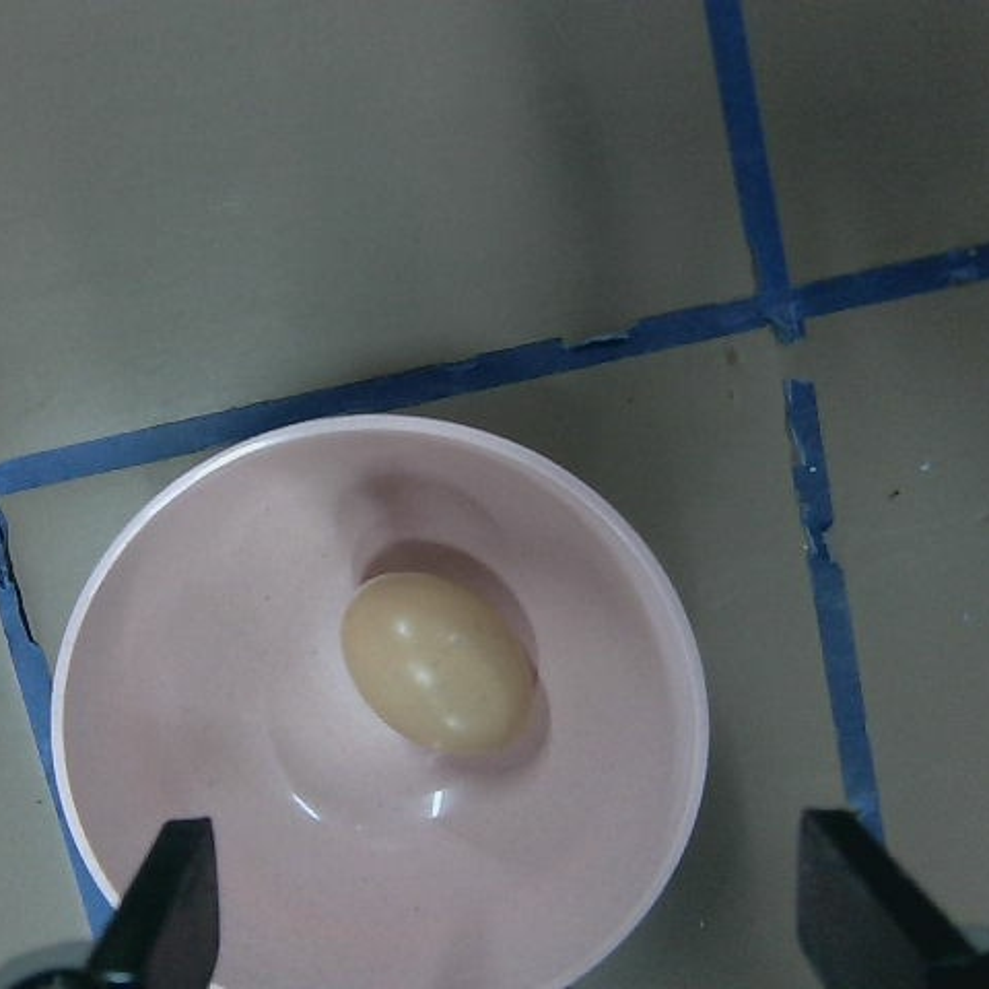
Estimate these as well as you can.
Q1. the move, not forward, that aims the claw at the egg located at (441, 668)? Answer in a sentence.
A1. Shift 8 mm left and 5 mm up.

Q2. Measured only along the gripper's pointing direction, how far away from the fingertips is the egg located at (441, 668)? Tell me briefly.
A2. 86 mm forward.

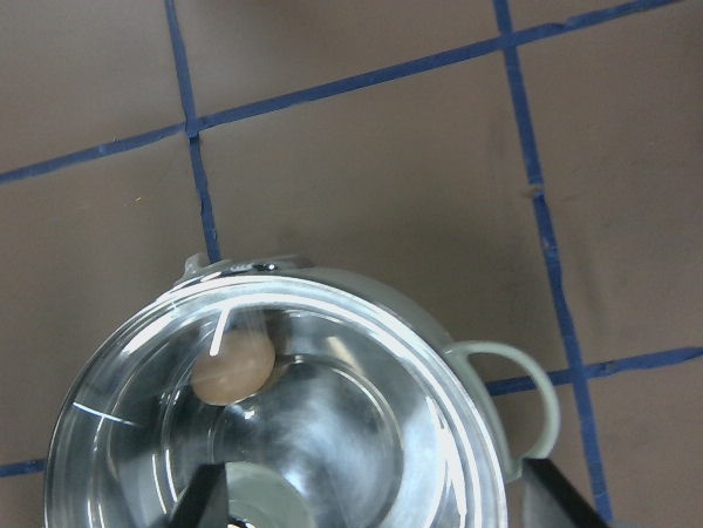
Q3. Measured only along the gripper's pointing direction, how far away from the fingertips is the egg located at (227, 376)? Tell me briefly.
A3. 184 mm forward.

